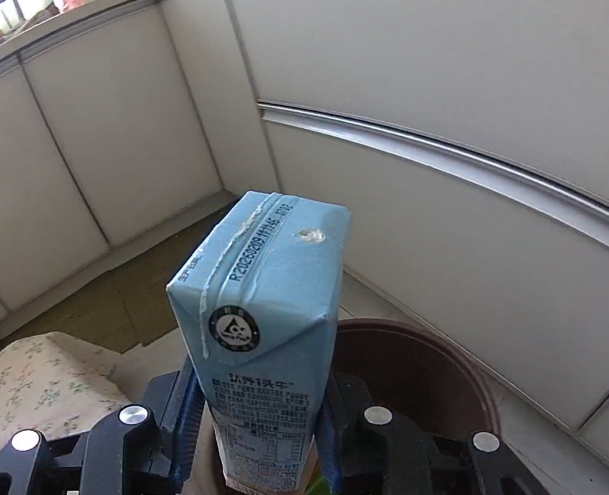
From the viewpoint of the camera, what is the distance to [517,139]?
0.990ft

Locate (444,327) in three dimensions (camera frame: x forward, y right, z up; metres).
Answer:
(0.551, 0.230, -0.126)

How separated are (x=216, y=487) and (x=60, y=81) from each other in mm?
950

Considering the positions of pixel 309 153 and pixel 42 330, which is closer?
pixel 309 153

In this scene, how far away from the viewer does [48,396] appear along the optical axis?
1.232 ft

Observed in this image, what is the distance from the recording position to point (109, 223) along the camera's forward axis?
956 mm

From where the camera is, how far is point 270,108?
653 millimetres

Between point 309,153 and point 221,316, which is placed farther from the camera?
point 309,153

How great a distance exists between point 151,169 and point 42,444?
1029 mm

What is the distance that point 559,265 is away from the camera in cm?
32.0

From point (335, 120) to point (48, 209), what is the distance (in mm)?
804

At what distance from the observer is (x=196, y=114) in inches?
38.76

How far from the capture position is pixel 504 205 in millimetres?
354

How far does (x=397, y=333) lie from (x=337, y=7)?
390mm

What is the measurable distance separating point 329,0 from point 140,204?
32.44 inches

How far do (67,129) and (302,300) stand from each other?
38.79 inches

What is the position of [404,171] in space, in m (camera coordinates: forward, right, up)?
(0.465, 0.134, 0.100)

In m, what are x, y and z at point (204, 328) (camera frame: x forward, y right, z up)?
(0.073, -0.021, -0.017)

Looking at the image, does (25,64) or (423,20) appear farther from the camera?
(25,64)

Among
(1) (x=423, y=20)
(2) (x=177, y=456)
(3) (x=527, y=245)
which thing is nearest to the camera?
(2) (x=177, y=456)

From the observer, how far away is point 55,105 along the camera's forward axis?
2.372ft

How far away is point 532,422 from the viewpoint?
47.5 centimetres

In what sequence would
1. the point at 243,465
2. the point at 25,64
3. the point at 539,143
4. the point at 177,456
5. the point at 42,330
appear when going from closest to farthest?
the point at 177,456, the point at 243,465, the point at 539,143, the point at 25,64, the point at 42,330
